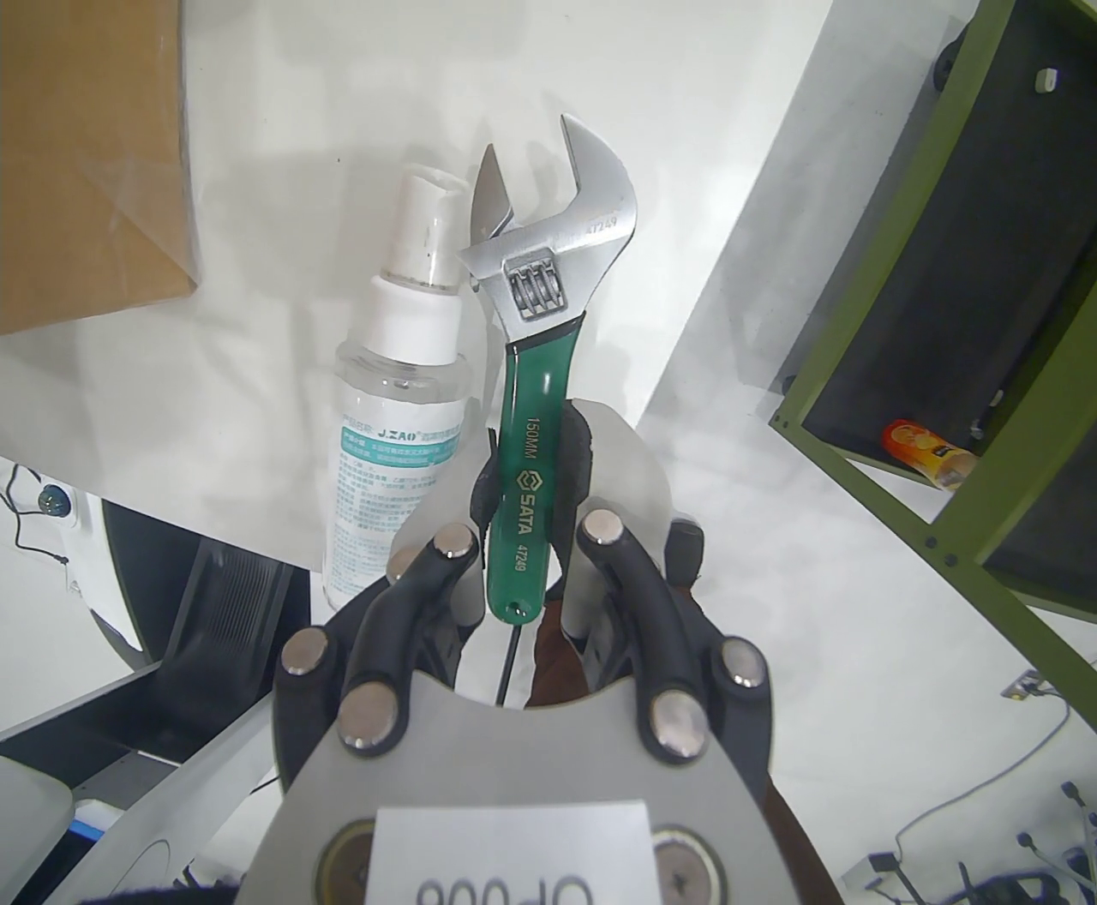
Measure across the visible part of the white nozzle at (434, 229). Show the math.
Physical span ≈ 1.7 cm
Edges: (394, 221), (461, 235)
Span in pixels = √((461 - 394)² + (235 - 221)²) = 68 px
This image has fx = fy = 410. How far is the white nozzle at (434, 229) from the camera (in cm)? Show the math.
Distance from the camera = focal length × physical span / span in pixels = 410 × 1.7 / 68 = 10.2 cm
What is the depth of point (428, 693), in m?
0.061
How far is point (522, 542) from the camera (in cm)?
12.5
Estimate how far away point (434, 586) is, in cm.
7.8
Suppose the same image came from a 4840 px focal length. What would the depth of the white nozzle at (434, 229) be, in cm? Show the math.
Distance from the camera = focal length × physical span / span in pixels = 4840 × 1.7 / 68 = 121.0 cm
